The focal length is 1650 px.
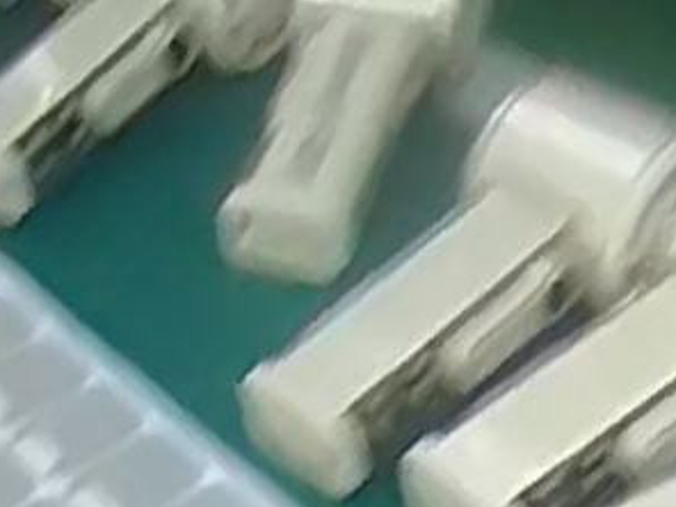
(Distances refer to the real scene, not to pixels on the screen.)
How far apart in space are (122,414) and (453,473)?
0.098m

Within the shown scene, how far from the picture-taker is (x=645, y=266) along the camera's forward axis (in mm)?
472

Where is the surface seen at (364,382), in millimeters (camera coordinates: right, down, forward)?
(7, 34, 441)

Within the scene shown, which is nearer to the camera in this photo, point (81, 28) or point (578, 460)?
point (578, 460)

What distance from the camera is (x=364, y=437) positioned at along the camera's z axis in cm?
43.6

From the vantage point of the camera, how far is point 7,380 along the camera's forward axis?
1.559 feet

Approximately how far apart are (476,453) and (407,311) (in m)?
0.051

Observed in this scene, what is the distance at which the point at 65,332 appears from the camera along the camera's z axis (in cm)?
49.4

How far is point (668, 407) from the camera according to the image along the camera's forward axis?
431mm

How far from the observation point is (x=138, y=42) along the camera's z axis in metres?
0.554

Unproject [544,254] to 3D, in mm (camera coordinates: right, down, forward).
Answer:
(57, 0, 466)

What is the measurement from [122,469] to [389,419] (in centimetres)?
7.4

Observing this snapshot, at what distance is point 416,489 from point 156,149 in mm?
186

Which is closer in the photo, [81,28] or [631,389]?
[631,389]

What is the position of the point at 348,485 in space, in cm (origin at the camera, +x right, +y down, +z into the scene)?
(0.3, 6.1, 43.4)

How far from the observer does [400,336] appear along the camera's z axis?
449 millimetres

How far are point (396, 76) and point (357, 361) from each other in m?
0.127

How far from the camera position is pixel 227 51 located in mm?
576

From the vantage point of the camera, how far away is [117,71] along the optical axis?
21.63 inches

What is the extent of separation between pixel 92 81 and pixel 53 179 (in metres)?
0.036
